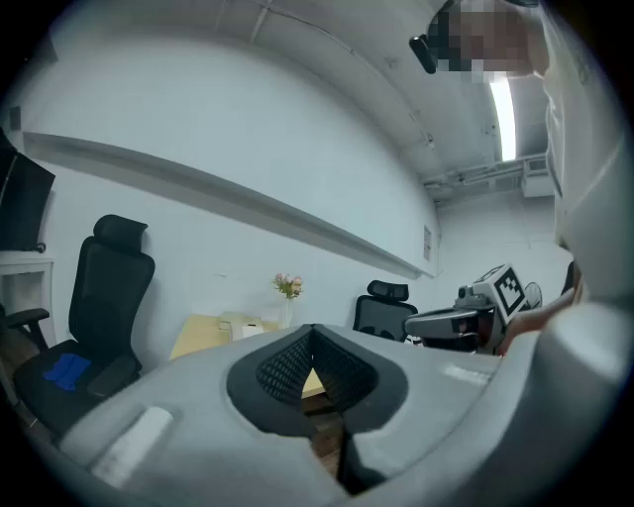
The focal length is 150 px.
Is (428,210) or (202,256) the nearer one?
(202,256)

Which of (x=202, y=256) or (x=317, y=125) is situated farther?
(x=317, y=125)

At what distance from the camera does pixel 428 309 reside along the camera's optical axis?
2.715 meters

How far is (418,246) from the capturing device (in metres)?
2.000

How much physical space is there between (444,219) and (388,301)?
305.8 cm

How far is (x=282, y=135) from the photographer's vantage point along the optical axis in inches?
34.13

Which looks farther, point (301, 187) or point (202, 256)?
point (301, 187)

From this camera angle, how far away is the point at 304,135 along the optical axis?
96.5 centimetres

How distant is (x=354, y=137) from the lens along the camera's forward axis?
1.305 m

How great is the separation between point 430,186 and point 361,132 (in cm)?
205.1

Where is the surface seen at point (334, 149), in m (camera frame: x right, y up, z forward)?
(0.151, 0.885, 1.126)

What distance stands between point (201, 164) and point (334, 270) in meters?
1.183

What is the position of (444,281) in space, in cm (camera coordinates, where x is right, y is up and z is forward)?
(264.1, -61.3, 251.7)

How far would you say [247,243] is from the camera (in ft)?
2.922

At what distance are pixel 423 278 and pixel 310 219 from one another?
251.8 cm

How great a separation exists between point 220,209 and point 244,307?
62.7 cm

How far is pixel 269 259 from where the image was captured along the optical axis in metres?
0.968

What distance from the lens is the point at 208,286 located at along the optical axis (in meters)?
0.750

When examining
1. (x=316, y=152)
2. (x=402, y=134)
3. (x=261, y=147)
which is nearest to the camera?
(x=261, y=147)

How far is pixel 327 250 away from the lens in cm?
123.6

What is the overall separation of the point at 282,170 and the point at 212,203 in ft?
1.571

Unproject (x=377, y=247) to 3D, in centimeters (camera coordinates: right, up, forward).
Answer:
(58.9, 5.0, 137.7)

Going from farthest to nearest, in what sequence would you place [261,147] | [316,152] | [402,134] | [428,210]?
[428,210]
[402,134]
[316,152]
[261,147]
